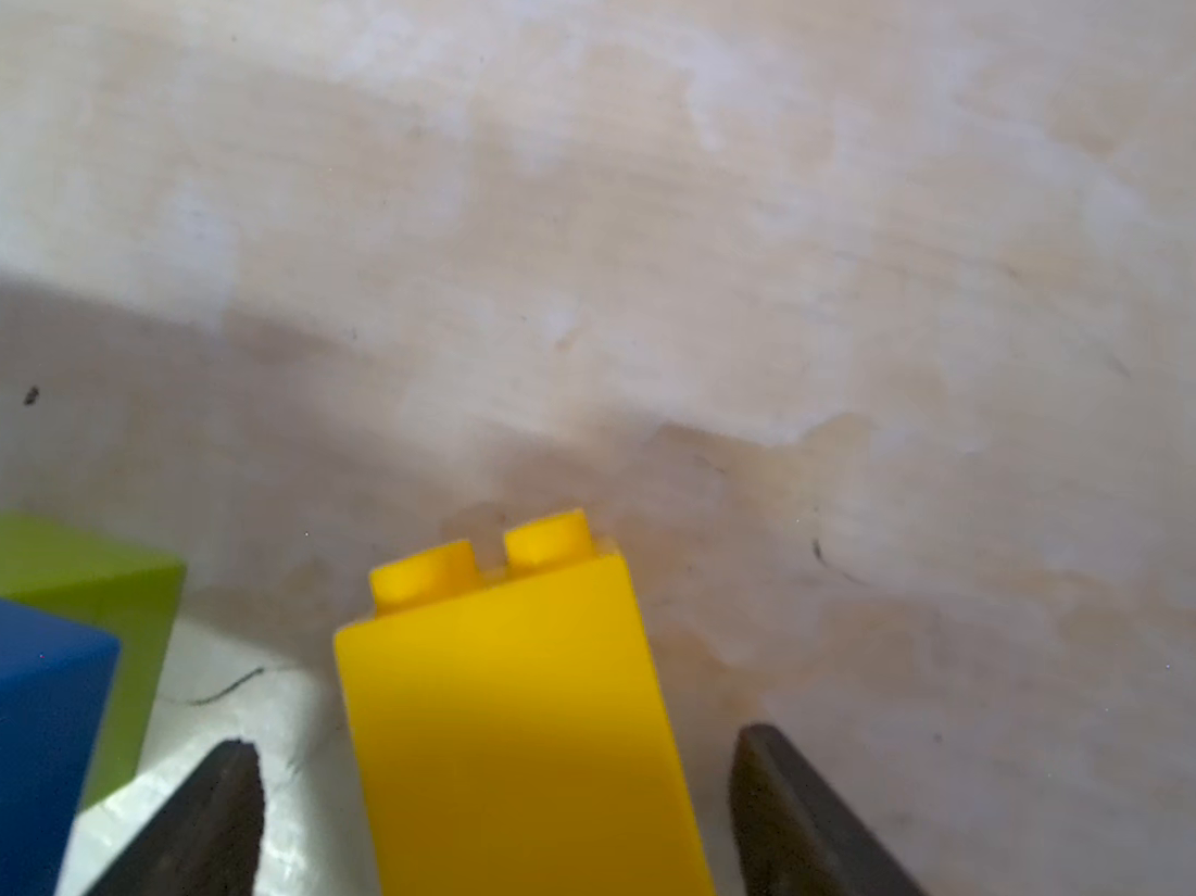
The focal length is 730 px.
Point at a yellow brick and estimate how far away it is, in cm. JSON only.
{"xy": [526, 796], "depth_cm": 7.2}
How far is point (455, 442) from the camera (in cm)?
11.1
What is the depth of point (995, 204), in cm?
10.7
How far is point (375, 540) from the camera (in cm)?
11.0
